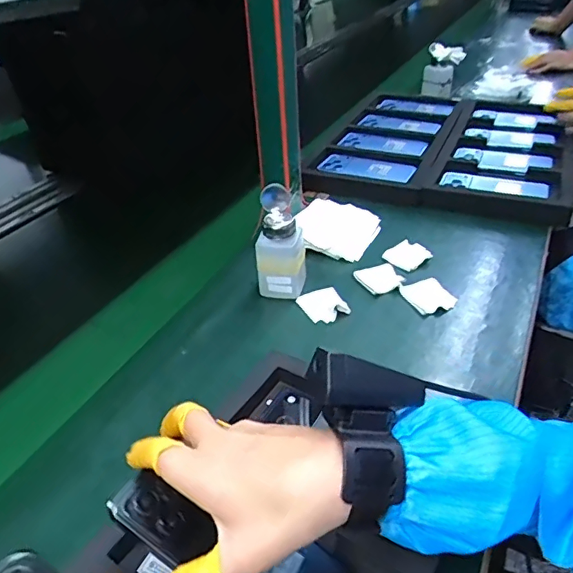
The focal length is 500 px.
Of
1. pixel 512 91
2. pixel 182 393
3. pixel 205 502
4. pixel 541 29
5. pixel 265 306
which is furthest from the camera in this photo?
pixel 541 29

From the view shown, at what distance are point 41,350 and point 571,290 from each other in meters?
1.155

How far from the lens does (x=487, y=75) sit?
45.77 inches

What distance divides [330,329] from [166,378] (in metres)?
0.189

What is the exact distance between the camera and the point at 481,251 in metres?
0.679

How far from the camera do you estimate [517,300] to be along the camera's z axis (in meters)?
0.596

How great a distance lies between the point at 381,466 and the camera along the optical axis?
27.3 cm

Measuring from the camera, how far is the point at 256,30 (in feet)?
1.950

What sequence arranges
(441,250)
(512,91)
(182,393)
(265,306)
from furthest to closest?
1. (512,91)
2. (441,250)
3. (265,306)
4. (182,393)

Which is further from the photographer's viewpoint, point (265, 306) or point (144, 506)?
point (265, 306)

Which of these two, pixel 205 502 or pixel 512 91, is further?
pixel 512 91

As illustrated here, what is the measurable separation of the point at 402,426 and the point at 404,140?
745 mm

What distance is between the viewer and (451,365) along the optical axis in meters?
0.524

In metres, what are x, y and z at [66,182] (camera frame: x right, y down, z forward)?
(-0.438, -0.206, 1.020)

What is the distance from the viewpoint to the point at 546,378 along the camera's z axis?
0.756m

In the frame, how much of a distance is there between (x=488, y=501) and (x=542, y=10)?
1.806m

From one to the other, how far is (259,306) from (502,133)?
613mm

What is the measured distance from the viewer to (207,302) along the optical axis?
25.37 inches

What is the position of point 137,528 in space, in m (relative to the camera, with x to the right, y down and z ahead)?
(-0.091, 0.147, 0.304)

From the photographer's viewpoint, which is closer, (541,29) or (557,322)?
(557,322)

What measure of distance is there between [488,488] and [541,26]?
1.614 metres

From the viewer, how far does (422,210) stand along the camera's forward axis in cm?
77.0

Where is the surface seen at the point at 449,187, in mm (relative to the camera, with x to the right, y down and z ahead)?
(253, -153, 783)
